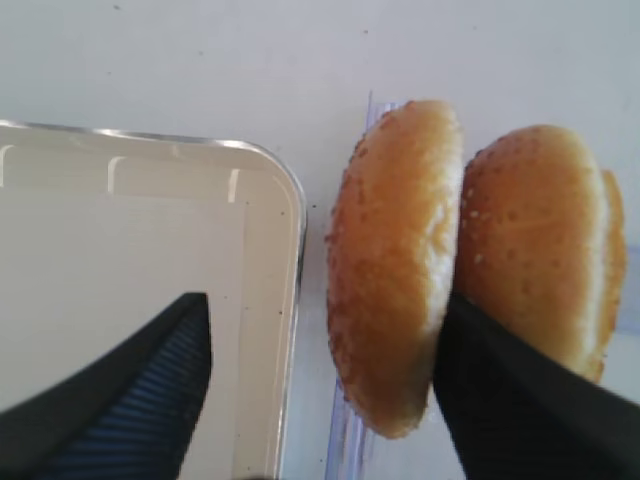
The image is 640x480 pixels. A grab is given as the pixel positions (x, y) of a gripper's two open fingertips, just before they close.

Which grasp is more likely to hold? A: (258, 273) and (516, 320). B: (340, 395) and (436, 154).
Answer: A

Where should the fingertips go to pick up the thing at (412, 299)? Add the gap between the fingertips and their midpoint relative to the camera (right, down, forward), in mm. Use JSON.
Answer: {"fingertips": [[290, 249], [489, 277]], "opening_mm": 53, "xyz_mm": [17, 10, 131]}

